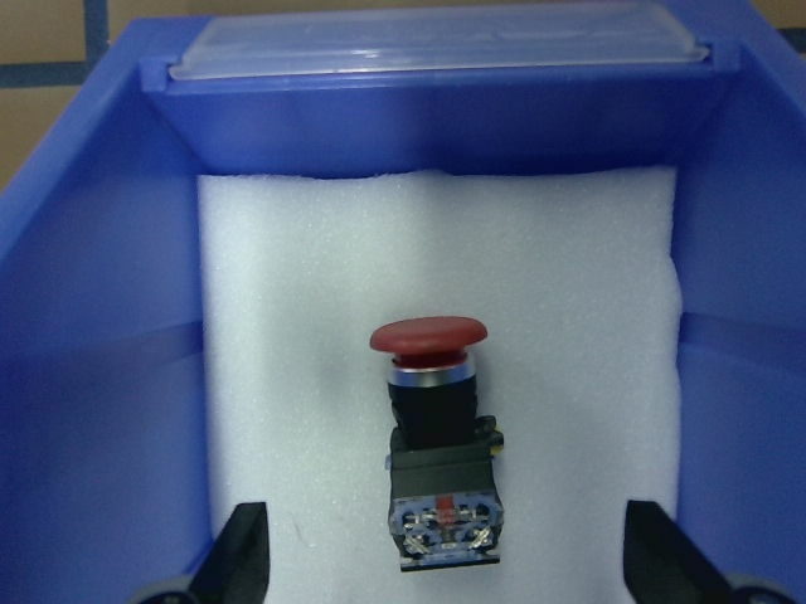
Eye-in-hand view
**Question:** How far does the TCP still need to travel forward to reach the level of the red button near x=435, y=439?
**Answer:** The red button near x=435, y=439 is 0.029 m ahead.

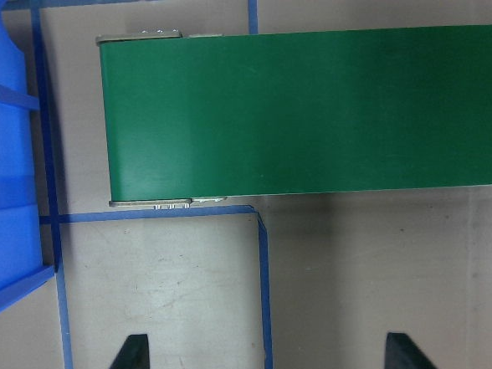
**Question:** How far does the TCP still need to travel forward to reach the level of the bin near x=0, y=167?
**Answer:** The bin near x=0, y=167 is 0.223 m ahead.

